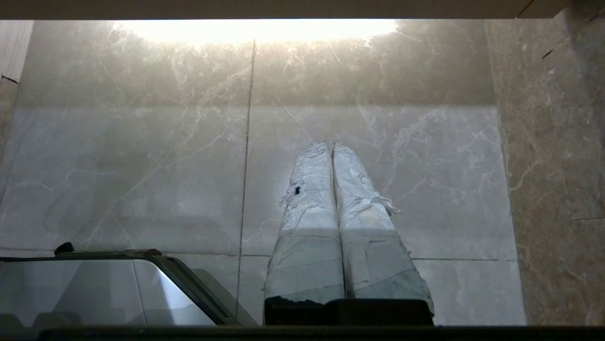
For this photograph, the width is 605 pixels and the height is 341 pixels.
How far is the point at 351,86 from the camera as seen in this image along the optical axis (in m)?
0.709

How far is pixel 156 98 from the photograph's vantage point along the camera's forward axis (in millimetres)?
722

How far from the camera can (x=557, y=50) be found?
523 mm

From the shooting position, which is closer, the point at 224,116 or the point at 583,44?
the point at 583,44

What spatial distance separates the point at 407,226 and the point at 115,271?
20.39 inches

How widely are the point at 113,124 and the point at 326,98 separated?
1.630 ft

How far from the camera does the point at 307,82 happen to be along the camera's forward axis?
0.715m

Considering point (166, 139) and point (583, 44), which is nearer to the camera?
point (583, 44)

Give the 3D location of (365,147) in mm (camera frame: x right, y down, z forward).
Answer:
(138, -56, 675)

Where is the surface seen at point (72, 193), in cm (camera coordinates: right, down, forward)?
(-50.9, 4.6, 67.8)

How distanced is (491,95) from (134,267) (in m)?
0.767

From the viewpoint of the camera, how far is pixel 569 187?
1.660 feet

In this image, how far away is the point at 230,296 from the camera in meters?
0.619

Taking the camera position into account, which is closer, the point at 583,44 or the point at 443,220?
the point at 583,44

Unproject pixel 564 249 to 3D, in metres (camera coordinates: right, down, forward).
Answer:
(0.447, 0.130, 0.519)

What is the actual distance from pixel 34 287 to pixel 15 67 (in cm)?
62.3

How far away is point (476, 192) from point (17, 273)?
0.781 metres

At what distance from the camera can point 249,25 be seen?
75.5cm

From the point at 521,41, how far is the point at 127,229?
90.0 centimetres

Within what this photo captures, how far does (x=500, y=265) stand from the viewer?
0.615 metres

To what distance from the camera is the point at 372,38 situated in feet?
2.413
